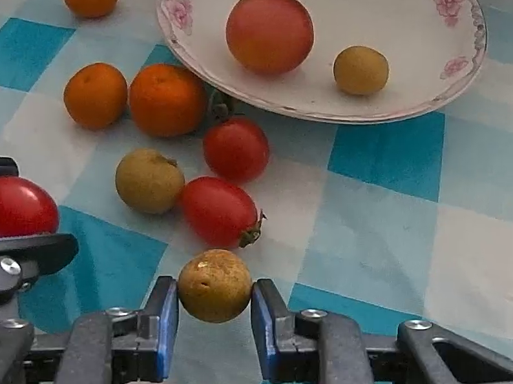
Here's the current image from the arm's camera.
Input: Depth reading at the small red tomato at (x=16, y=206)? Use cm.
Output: 16.8
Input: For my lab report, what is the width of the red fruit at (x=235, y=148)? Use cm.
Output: 2.8
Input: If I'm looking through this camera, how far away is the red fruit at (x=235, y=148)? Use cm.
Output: 20.1
